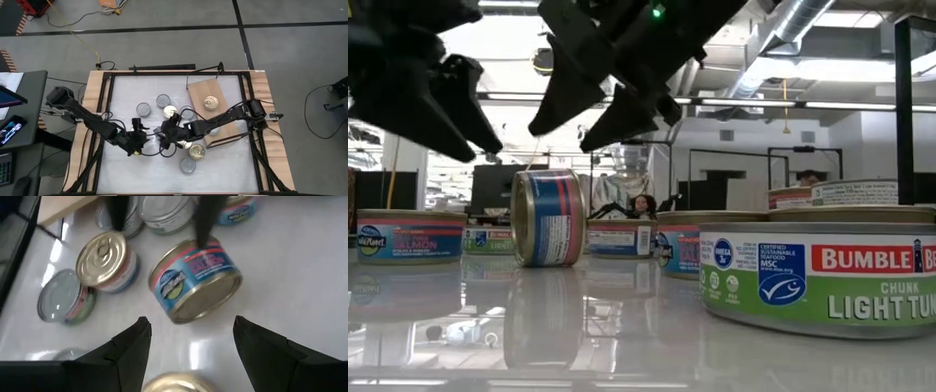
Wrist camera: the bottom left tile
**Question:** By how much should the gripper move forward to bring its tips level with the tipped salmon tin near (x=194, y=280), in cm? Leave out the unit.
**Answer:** 3.9

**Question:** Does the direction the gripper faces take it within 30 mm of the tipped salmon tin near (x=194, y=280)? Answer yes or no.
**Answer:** Yes.

